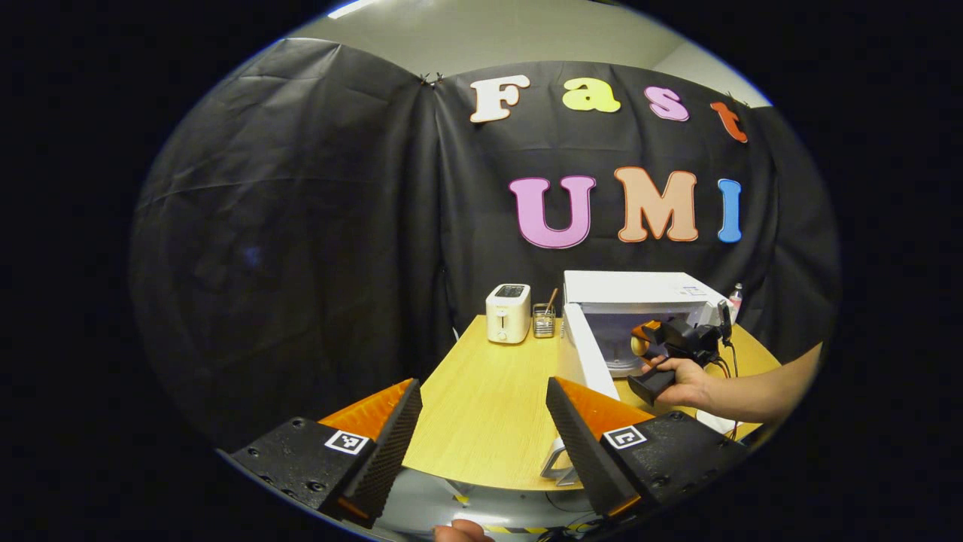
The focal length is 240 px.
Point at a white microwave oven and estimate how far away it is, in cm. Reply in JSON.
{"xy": [639, 290], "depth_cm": 46.2}
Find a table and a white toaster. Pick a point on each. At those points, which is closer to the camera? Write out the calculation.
Table: pixel (488, 406), depth ≈ 44.3 cm
White toaster: pixel (508, 313), depth ≈ 67.0 cm
Depths: 44.3 < 67.0
Closer to the camera: table
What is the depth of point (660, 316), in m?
0.428
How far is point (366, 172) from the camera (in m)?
0.598
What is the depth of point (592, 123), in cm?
67.0
